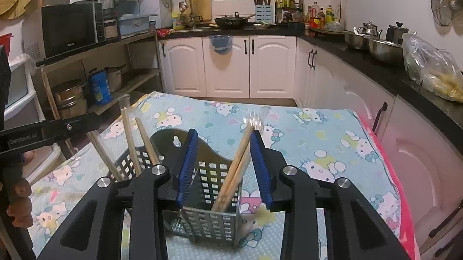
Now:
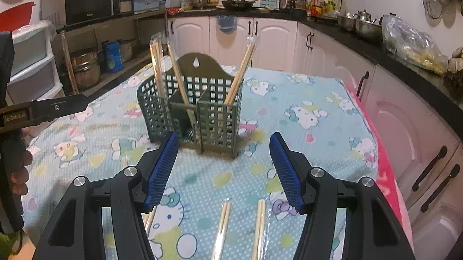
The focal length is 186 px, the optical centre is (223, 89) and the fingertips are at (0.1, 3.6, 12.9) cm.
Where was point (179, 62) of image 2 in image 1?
[154, 140]
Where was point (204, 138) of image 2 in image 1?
[197, 232]
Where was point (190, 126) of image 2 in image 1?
[177, 218]
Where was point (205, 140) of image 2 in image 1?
[198, 233]
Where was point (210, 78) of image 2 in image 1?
[198, 161]
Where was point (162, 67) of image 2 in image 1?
[134, 140]
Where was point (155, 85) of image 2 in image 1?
[129, 163]
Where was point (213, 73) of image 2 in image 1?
[201, 155]
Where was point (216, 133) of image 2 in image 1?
[212, 228]
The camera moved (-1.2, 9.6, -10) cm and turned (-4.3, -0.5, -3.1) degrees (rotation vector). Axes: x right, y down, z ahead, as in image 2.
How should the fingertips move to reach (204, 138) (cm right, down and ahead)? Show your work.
Match in image 1: (197, 232)
Lens distortion: too large to triangulate
Estimated depth ≈ 31.2 cm
Right of the camera ≈ -3.3 cm
Down from the camera ≈ 8.4 cm
From the fingertips = (right, down, depth) − fingertips = (-3.3, 8.4, 31.2) − (0.1, 3.6, 12.9) = (-3.4, 4.8, 18.3) cm
Is that point where the fingertips would close? no
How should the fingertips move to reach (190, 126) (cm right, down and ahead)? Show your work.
Match in image 1: (177, 218)
Lens distortion: too large to triangulate
Estimated depth ≈ 33.7 cm
Right of the camera ≈ -6.2 cm
Down from the camera ≈ 6.9 cm
From the fingertips = (right, down, depth) − fingertips = (-6.2, 6.9, 33.7) − (0.1, 3.6, 12.9) = (-6.3, 3.3, 20.8) cm
Is that point where the fingertips would close? no
